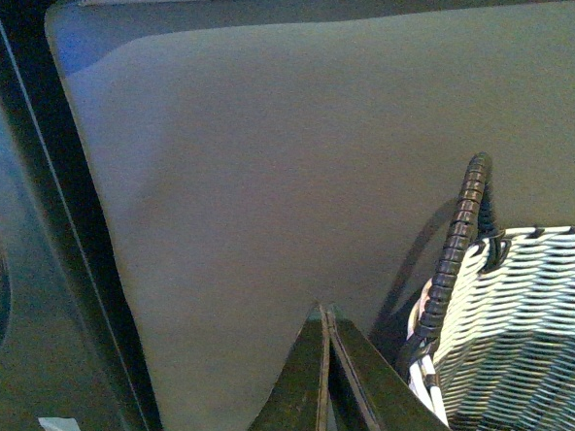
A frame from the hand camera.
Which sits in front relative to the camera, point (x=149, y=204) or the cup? This photo doesn't show any cup.
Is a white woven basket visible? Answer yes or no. yes
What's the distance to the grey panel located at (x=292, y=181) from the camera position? The depth is 289 mm.
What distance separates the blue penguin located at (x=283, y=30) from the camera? I don't see the blue penguin anywhere in the frame.
